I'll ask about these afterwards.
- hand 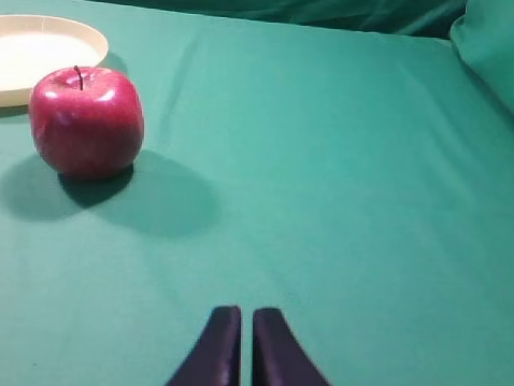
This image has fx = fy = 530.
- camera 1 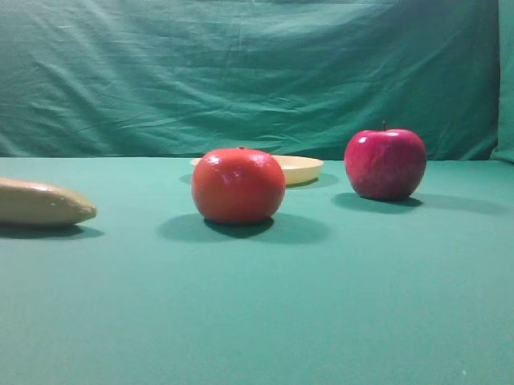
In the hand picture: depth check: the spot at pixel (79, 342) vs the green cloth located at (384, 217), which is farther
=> the green cloth located at (384, 217)
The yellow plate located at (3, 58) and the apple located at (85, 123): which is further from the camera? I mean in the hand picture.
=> the yellow plate
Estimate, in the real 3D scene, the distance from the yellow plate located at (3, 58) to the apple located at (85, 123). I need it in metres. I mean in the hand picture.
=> 0.25 m
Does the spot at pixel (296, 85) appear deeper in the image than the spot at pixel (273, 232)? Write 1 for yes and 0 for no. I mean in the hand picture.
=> 1
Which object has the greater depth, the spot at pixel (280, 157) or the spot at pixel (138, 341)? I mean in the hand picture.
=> the spot at pixel (280, 157)
